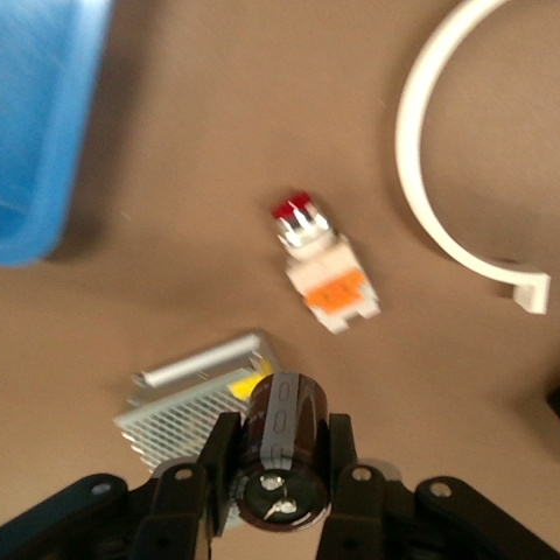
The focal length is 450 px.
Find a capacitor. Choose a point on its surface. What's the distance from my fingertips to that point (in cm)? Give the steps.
Where the fingertips would meet: pixel (283, 456), depth ~ 16.4 cm
Capacitor: pixel (282, 478), depth ~ 12.4 cm
Forward = object depth - fingertip depth = 12.4 - 16.4 = -4.0 cm
Right of the fingertips ~ 0.2 cm
Down from the fingertips ~ -0.9 cm
Distance = sqrt(forward**2 + right**2 + down**2) = sqrt((-4.0)**2 + 0.2**2 + (-0.9)**2) = 4.1 cm
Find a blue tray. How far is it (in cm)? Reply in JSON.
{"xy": [16, 61], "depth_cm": 23.6}
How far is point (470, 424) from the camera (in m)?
0.325
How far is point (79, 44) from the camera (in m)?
0.206
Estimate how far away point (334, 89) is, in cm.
24.3
